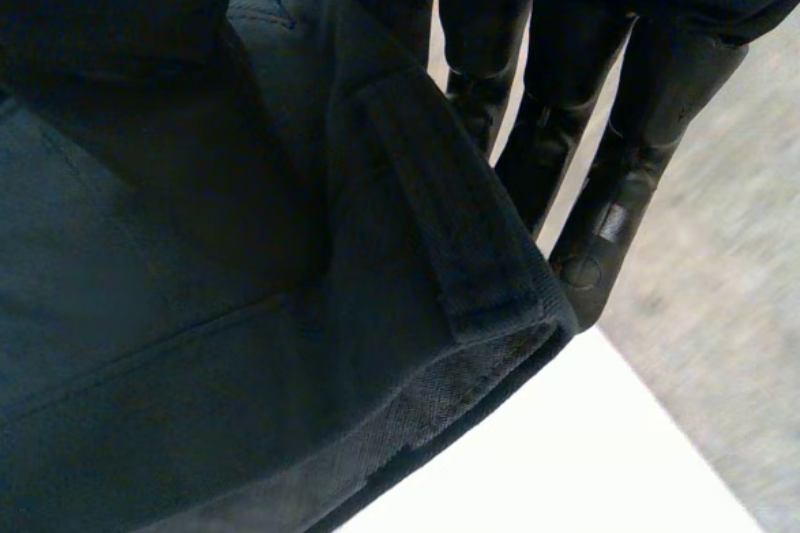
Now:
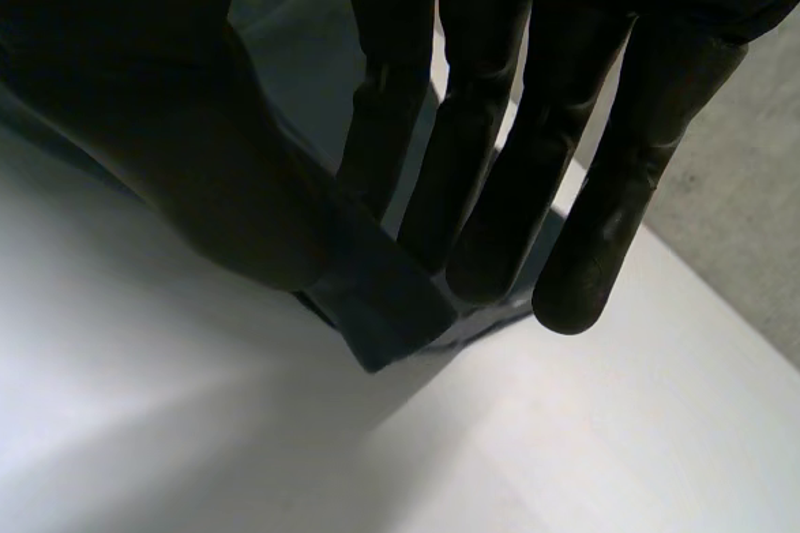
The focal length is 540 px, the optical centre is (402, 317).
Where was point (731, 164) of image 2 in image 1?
[697, 294]
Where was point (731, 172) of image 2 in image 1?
[696, 302]
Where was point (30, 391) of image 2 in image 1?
out of view
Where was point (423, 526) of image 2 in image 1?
out of view
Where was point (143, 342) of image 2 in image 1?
out of view
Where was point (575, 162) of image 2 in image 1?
hidden
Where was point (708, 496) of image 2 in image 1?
out of view
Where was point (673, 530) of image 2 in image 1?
out of view
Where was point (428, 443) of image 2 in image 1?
out of view
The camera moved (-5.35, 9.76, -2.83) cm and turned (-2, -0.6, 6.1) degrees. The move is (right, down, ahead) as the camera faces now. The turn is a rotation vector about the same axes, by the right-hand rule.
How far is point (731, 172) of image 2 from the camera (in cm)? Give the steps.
Match in image 1: (696, 302)
Lens distortion: small
Corrected for the turn = (696, 302) rotated by (2, 0.6, -6.1) degrees = (700, 251)
Parallax in y = 251 - 172 = 79 px
Pixels from centre = 251 - 317 = -66 px
Depth = (focal length * move down - pixels from centre * move ahead) / parallax = (540 * 9.76 - (-66) * (-2.83)) / 79 = (5270.4 - 186.78) / 79 = 5083.62 / 79 = 64.3 cm
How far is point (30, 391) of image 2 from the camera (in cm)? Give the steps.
Match in image 1: out of view, so can't triangulate
Depth by eye ~ 18.7 cm
